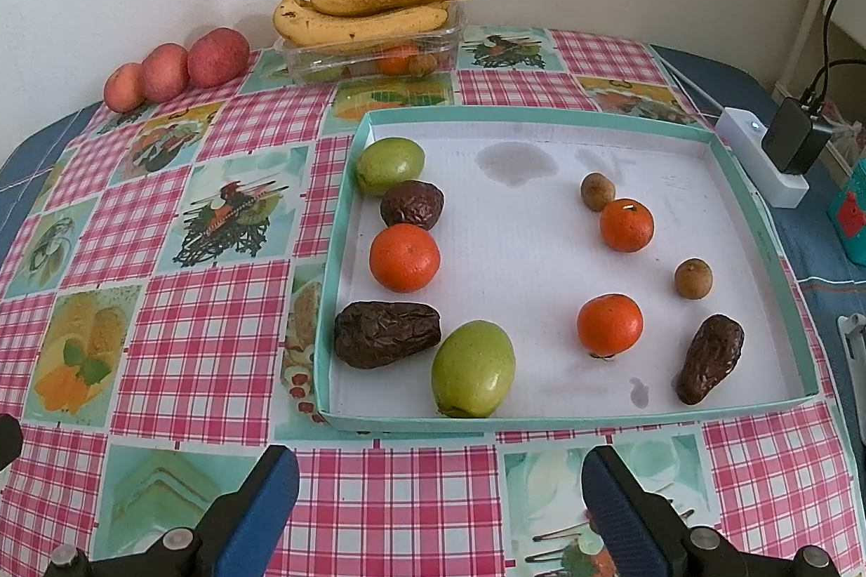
**If the robot grabbed the small round brown fruit at (694,274) when it meant to grab the green pear-like fruit at (472,366), did it err to the right or left?**
right

**Facing the same way as the lens, would the small round brown fruit at (694,274) be off to your right or left?**
right

**Scanning the photo bottom row first and moving up, which gets encountered earlier, the small round brown fruit at (694,274) or the green pear-like fruit at (472,366)?**
the green pear-like fruit

**If the photo were a map with north at the top, would the green pear-like fruit at (472,366) be south of the small round brown fruit at (694,274)?**
yes

